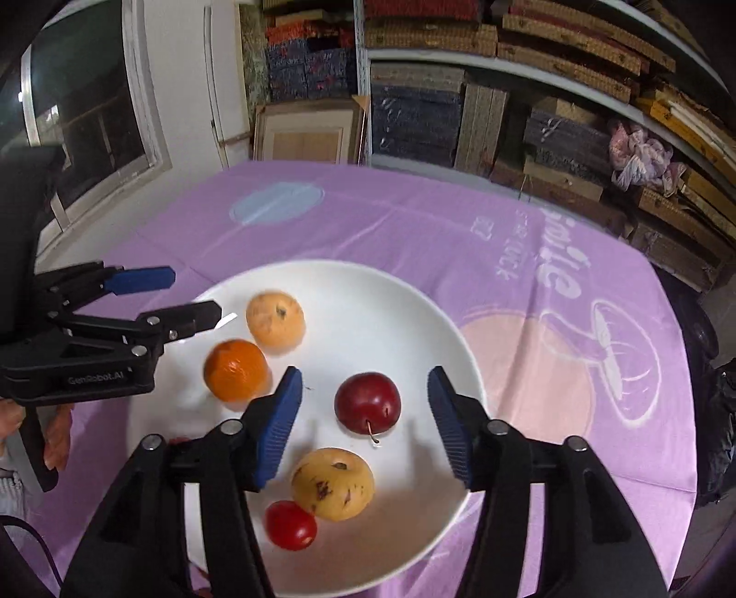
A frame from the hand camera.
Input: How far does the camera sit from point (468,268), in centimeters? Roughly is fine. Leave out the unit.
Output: 30
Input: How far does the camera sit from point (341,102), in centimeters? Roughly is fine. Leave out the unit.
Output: 101
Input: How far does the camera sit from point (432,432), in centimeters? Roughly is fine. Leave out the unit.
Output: 17
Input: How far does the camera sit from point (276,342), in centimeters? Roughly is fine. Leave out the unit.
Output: 21
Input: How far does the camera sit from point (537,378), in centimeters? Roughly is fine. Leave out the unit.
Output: 20
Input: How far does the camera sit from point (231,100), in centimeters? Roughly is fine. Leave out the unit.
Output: 108
